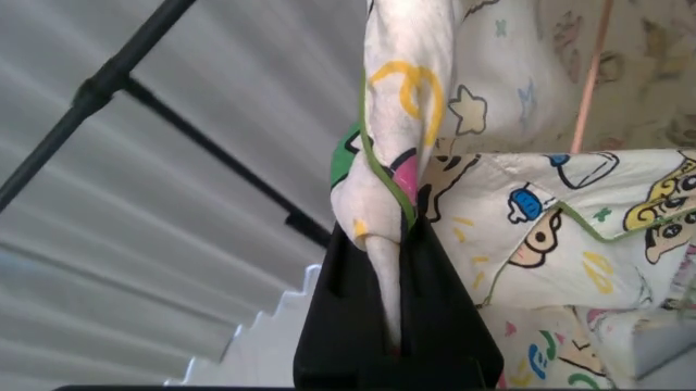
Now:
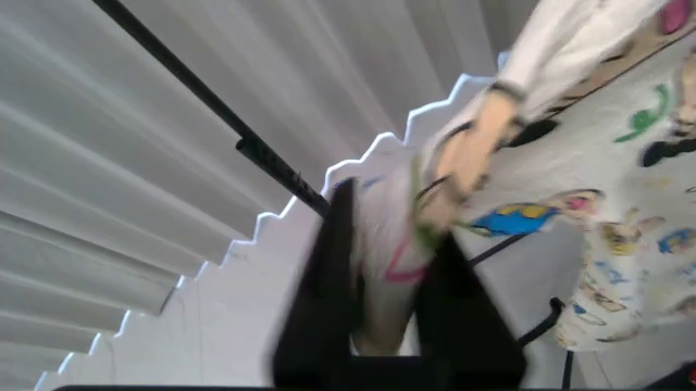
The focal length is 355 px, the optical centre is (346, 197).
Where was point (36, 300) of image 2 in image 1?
[117, 350]
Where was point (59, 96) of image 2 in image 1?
[142, 177]
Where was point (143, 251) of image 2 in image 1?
[205, 304]
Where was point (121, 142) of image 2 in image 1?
[188, 210]
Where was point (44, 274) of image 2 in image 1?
[124, 326]
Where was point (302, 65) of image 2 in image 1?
[341, 133]
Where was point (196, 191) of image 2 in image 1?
[251, 248]
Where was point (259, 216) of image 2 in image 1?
[308, 269]
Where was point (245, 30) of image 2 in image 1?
[289, 110]
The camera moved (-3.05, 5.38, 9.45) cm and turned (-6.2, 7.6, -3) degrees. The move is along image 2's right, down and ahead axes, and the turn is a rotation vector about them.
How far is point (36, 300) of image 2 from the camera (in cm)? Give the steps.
Match in image 1: (117, 350)
Lens distortion: small
Without the rotation = (117, 350) rotated by (6.2, -7.6, 3) degrees = (48, 305)
Shift in x = 48 − 36 = 12 px
Pixels from centre = 48 − 346 = -298 px
Depth = (focal length × move right − pixels from centre × move ahead) / shift = (355 × (-3.05) − (-298) × 9.45) / 12 = (-1082.75 − (-2816.1)) / 12 = 1733.35 / 12 = 144.4 cm
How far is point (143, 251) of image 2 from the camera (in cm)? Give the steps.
Match in image 1: (205, 304)
Lens distortion: small
Without the rotation = (205, 304) rotated by (6.2, -7.6, 3) degrees = (147, 260)
Shift in y = 260 − 251 = 9 px, too small to triangulate
Depth by eye ≈ 144.3 cm
